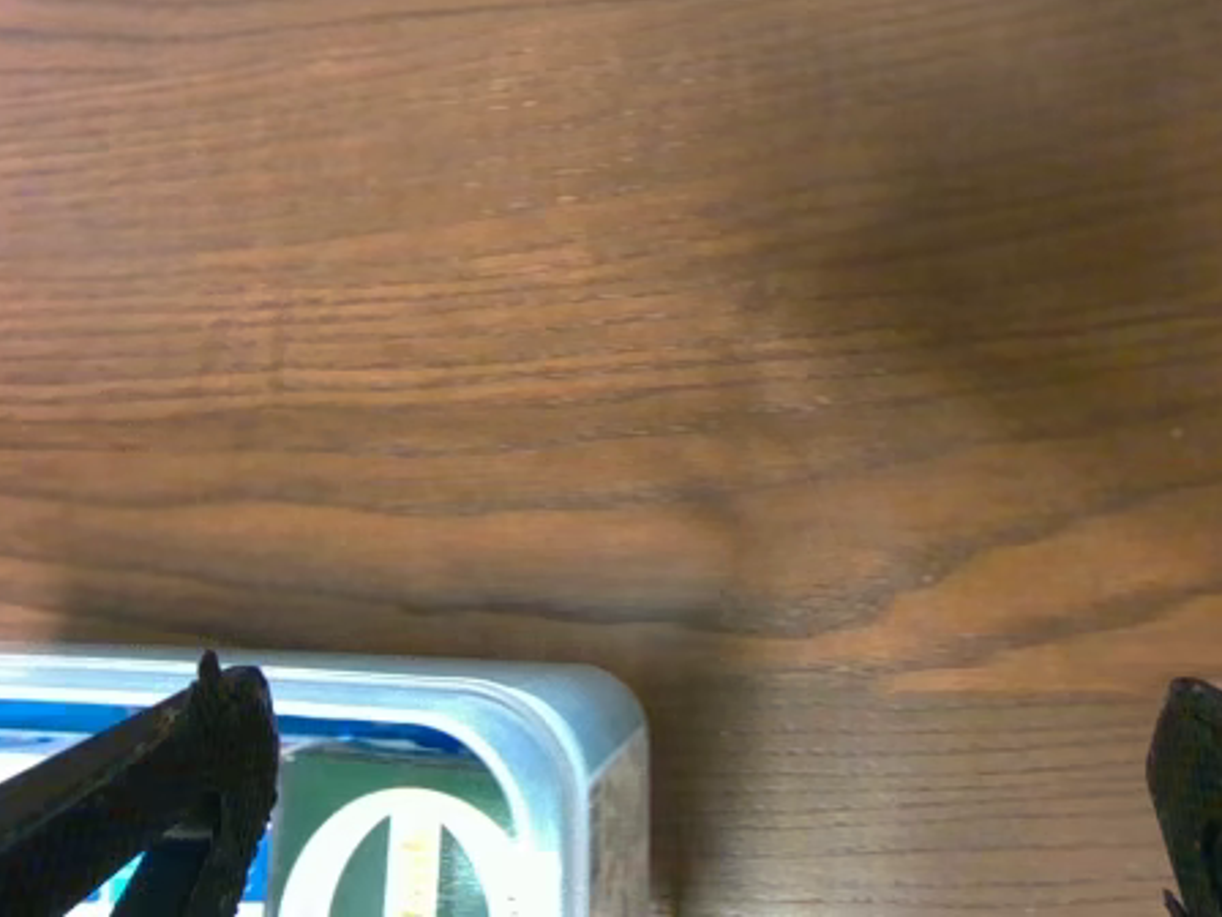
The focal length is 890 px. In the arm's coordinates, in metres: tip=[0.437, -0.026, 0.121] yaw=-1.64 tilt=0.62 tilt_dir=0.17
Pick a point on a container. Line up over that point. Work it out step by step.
Container: at (530, 749)
Going straight down, the gripper lands at: (802, 651)
Offset right in the image ≈ -0.037 m
Offset up in the image ≈ -0.010 m
Image right, in the arm's axes = (cos(yaw), sin(yaw)) = (cos(-1.64), sin(-1.64)) = (-0.069, -0.998)
Image up, in the arm's axes = (-sin(yaw), cos(yaw)) = (0.998, -0.069)
Move = offset right × image right + offset up × image up = -0.037 × (-0.069, -0.998) + (-0.010) × (0.998, -0.069) = (-0.007, 0.038) m
New position = tip + move = (0.437, -0.026) + (-0.007, 0.038) = (0.430, 0.012) m
Length of the move = √((-0.007)² + 0.038²) = 0.039 m
Lined up before the move (within 0.02 m)? 0.039 ≥ 0.02, so no
